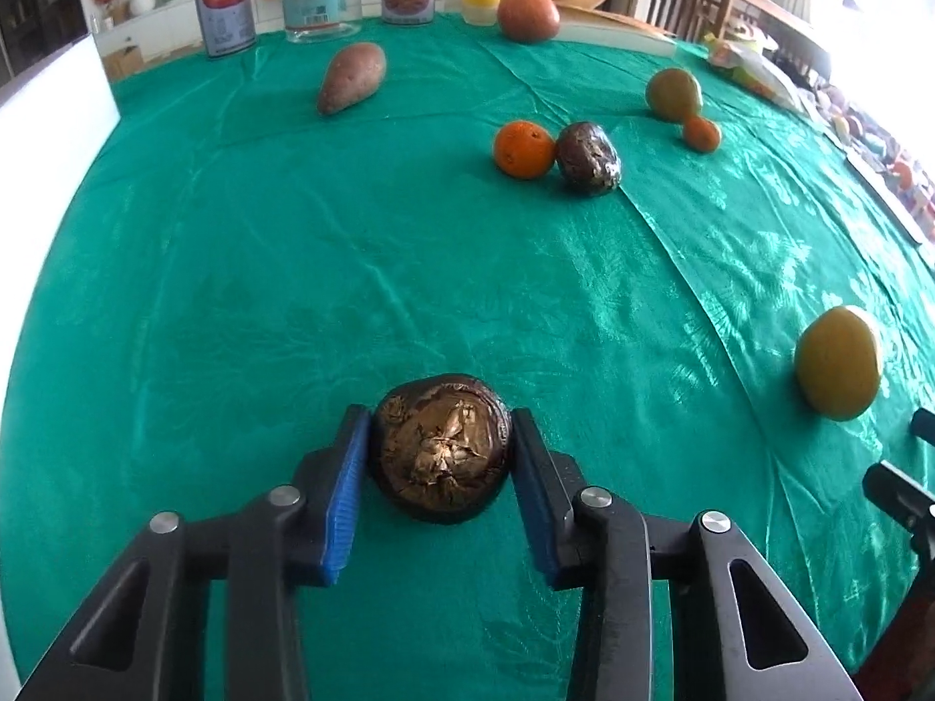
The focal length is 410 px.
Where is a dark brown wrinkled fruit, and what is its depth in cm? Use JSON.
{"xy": [439, 456], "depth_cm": 9.5}
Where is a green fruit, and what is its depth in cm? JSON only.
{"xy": [672, 93], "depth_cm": 25.1}
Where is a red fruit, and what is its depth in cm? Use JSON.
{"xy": [526, 16], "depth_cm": 32.9}
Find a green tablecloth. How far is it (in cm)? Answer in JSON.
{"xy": [309, 285], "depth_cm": 15.8}
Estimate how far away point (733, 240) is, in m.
0.189
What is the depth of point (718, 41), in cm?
41.5
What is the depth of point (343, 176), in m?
0.201
